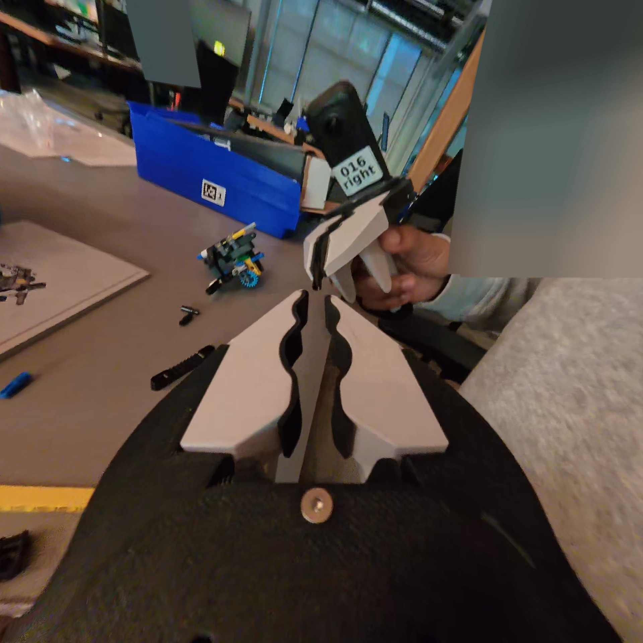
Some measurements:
Could you estimate how far the spot at 258,113 is from the camera (cm)? A rough figure will do.

427

From this vantage point, how far off is the spot at 588,374 (cm)? A rough figure will do.

14

In terms of depth, which comes first from the camera: the spot at 269,144 or the spot at 132,82?

spot at 269,144

Camera-wise, the spot at 465,387 or the spot at 73,399, which is closer?

spot at 73,399

